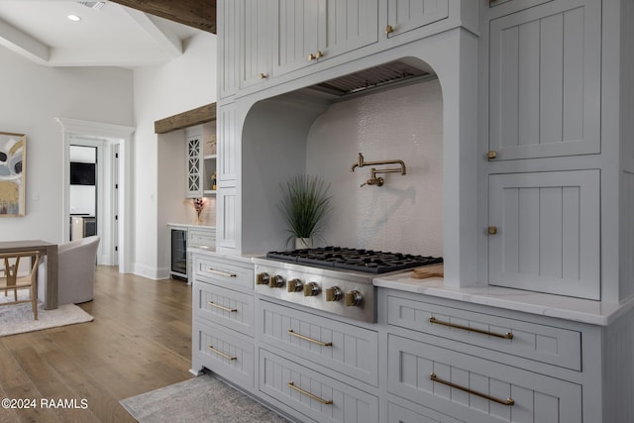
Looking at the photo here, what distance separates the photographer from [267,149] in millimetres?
2814

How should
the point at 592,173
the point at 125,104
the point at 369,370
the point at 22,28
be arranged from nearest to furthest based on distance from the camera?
the point at 592,173
the point at 369,370
the point at 22,28
the point at 125,104

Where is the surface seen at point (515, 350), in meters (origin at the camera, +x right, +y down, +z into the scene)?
(0.65, 0.45, 1.39)

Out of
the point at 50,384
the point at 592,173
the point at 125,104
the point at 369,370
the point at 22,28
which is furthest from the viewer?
the point at 125,104

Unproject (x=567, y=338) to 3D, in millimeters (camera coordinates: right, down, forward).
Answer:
(755, 383, 1288)

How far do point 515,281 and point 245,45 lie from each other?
2086 millimetres

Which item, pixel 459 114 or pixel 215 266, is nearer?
pixel 459 114

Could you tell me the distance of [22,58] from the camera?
20.3ft

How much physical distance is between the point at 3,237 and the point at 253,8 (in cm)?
560

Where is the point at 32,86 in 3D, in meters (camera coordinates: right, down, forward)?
(-4.20, -1.84, 6.29)

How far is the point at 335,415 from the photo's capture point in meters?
2.00

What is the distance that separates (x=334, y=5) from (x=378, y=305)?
146 cm

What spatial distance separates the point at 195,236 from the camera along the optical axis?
235 inches

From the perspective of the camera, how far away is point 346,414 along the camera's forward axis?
1.95 metres

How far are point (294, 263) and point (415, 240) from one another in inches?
27.0

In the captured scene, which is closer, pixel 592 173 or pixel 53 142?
pixel 592 173

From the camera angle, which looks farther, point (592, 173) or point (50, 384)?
point (50, 384)

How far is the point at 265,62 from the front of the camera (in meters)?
2.53

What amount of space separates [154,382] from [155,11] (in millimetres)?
3138

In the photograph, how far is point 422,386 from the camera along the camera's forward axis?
1671 millimetres

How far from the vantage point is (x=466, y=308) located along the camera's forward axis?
59.8 inches

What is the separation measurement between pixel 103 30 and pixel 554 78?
568cm

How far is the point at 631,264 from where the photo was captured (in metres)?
1.51
